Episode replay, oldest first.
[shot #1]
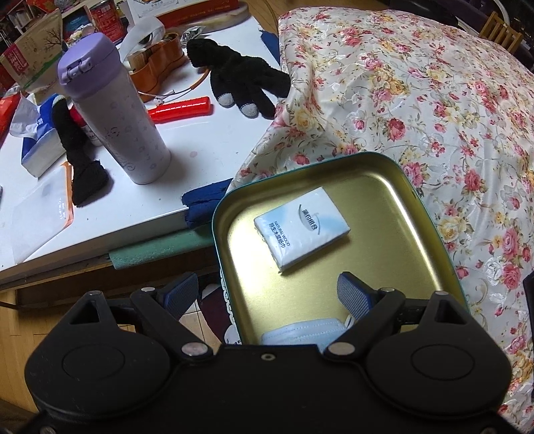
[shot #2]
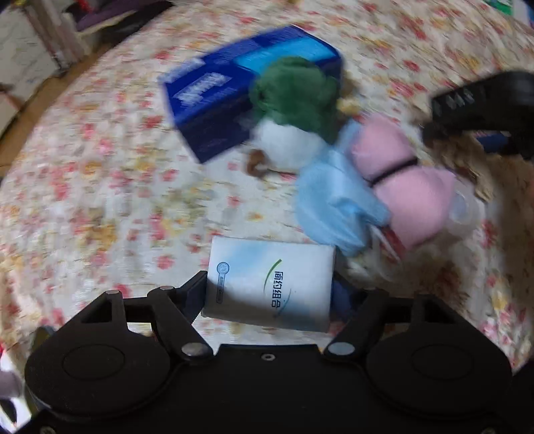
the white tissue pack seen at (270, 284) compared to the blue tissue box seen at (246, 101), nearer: white tissue pack
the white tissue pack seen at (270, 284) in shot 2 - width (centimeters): 4.5
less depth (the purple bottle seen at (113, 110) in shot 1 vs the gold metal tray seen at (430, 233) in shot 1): purple bottle
